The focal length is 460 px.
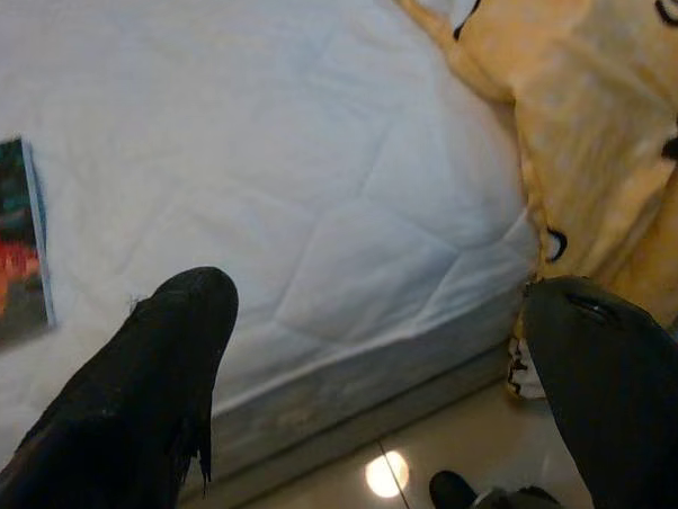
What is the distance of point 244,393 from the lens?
359 mm

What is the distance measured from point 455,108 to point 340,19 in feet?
0.49

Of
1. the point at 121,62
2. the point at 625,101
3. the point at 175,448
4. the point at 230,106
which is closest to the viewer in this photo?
the point at 175,448

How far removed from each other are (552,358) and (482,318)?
352 millimetres

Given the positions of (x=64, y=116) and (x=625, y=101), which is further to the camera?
(x=64, y=116)

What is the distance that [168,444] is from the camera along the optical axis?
6.8 cm

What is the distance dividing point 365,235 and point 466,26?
18.3 cm

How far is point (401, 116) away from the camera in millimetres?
362

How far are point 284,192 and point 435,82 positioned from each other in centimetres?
15.0

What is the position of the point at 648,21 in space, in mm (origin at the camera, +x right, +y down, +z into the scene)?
(213, -160, 316)

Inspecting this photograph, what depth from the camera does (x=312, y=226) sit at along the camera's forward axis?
0.34 metres

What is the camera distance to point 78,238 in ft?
1.18

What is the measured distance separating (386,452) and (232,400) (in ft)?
1.79

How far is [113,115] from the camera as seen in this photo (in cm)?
42.0

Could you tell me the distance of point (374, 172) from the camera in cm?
34.9

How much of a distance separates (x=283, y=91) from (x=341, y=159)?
0.300 ft

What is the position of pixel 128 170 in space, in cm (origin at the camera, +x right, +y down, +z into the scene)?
(-17.5, -7.0, 38.4)

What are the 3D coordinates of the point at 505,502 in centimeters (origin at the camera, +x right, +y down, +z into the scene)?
(15.8, 23.6, 43.4)

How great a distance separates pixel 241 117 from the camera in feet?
1.28

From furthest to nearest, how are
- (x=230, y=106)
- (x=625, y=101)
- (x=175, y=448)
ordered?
(x=230, y=106) > (x=625, y=101) > (x=175, y=448)

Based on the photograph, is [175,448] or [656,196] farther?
[656,196]

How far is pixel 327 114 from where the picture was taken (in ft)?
1.23

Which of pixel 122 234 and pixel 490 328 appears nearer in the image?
pixel 122 234
